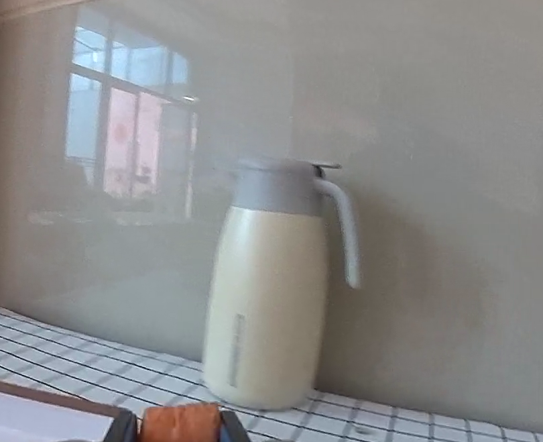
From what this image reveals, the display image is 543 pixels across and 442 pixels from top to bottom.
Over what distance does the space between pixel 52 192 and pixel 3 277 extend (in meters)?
0.190

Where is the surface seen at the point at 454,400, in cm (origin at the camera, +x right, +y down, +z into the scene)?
(24.0, 21.5, 57.8)

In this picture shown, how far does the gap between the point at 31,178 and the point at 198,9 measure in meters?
0.394

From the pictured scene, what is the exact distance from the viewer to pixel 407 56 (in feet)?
1.975

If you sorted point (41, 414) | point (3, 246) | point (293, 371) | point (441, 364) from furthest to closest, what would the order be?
1. point (3, 246)
2. point (441, 364)
3. point (293, 371)
4. point (41, 414)

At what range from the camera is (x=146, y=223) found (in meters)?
0.710

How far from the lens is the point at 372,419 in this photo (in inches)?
21.36

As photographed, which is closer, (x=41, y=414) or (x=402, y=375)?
(x=41, y=414)

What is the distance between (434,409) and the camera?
0.583 metres

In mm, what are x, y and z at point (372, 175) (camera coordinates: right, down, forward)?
(126, -59, 616)

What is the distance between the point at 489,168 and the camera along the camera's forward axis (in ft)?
1.881

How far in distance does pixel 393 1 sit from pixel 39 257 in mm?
674

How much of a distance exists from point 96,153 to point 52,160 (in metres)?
0.093

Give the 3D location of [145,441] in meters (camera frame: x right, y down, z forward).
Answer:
(-0.031, 0.055, 0.113)

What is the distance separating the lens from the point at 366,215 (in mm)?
618

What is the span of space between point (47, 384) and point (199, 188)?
1.080 feet

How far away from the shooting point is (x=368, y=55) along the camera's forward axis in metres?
0.617

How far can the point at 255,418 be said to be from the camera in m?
0.511

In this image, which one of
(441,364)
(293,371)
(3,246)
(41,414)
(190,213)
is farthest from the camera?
(3,246)

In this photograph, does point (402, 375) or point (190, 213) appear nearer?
point (402, 375)

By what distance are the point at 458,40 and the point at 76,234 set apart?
62.7 cm

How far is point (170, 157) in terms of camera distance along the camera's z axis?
699 mm
